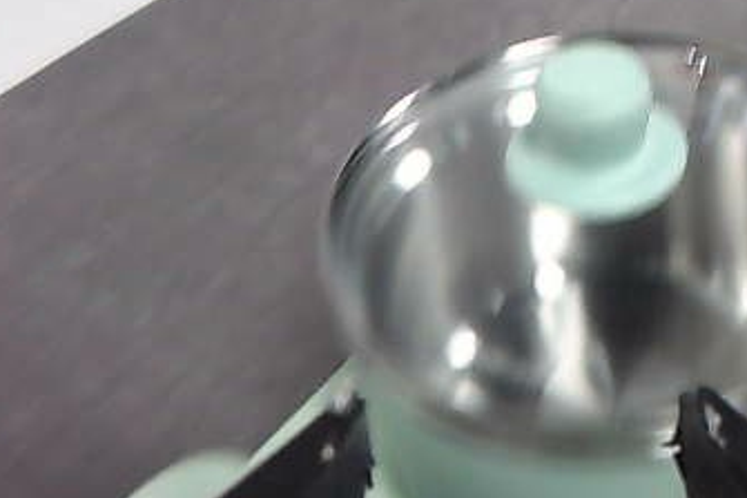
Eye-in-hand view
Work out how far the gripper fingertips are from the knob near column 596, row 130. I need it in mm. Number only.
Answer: 134
